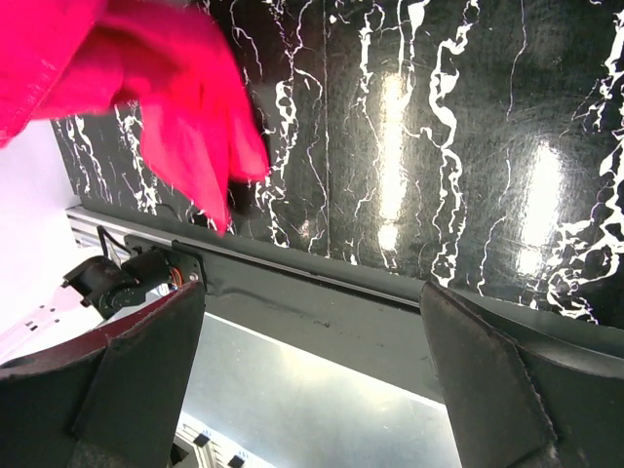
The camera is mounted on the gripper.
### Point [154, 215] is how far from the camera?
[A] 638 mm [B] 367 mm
[A] 638 mm

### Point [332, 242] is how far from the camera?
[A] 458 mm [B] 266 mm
[A] 458 mm

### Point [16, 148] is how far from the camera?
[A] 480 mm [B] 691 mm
[B] 691 mm

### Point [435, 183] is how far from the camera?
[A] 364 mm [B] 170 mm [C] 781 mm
[A] 364 mm

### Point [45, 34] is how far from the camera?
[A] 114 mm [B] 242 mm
[B] 242 mm

